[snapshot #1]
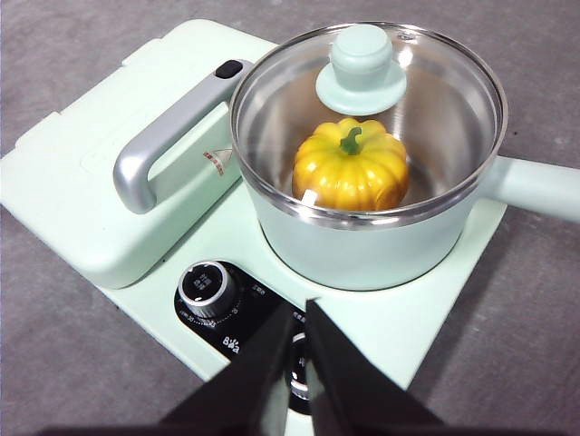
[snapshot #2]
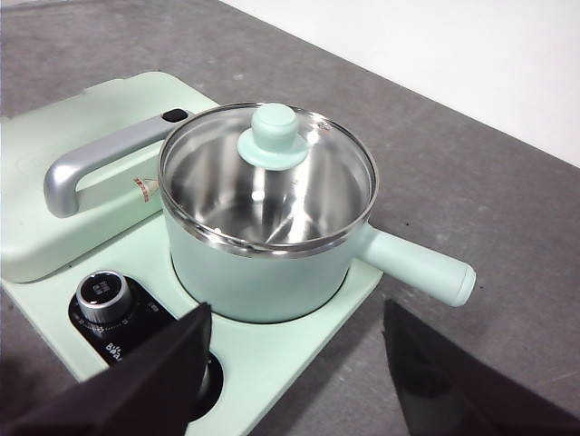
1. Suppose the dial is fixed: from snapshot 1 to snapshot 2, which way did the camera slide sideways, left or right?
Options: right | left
right
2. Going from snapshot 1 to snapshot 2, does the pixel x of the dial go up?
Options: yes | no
no
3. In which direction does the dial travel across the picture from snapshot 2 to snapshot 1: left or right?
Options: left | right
right
